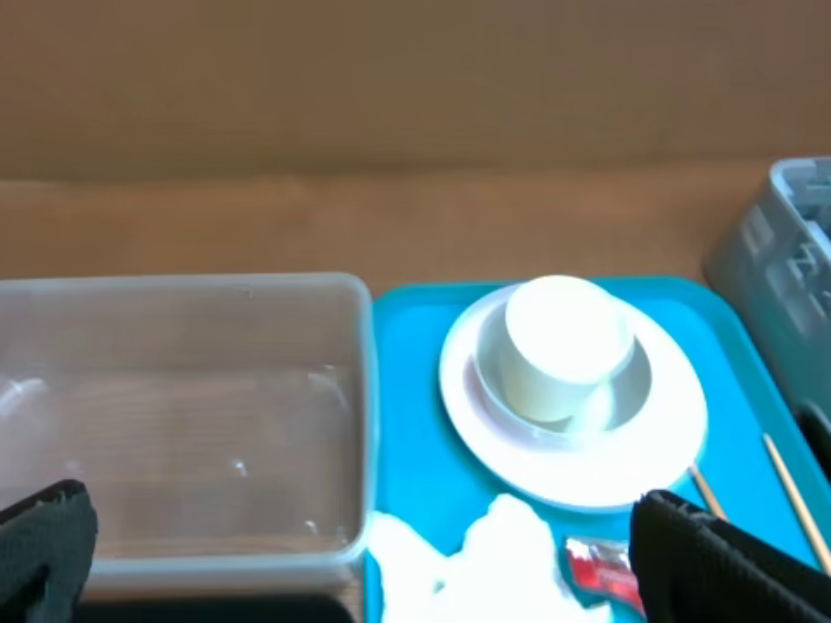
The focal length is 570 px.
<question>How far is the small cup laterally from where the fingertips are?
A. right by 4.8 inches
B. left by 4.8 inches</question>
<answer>A. right by 4.8 inches</answer>
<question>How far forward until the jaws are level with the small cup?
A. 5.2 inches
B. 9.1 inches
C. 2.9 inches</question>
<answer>B. 9.1 inches</answer>
